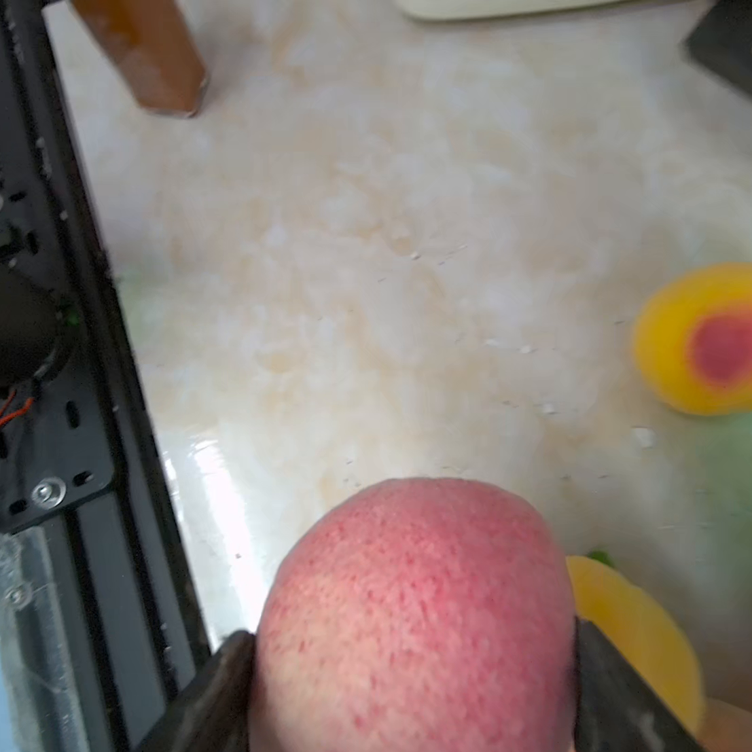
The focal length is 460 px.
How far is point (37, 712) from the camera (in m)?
0.23
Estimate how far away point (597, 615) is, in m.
0.18
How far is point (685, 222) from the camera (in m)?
0.30
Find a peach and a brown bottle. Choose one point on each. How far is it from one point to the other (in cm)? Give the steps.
Peach: pixel (417, 691), depth: about 7.6 cm
Brown bottle: pixel (140, 29), depth: about 26.6 cm
Offset across the image: about 29.1 cm
Depth offset = 26.6 - 7.6 = 19.0 cm
Straight-line distance = sqrt(offset across the image^2 + depth offset^2) = sqrt(29.1^2 + 19.0^2) = 34.8 cm
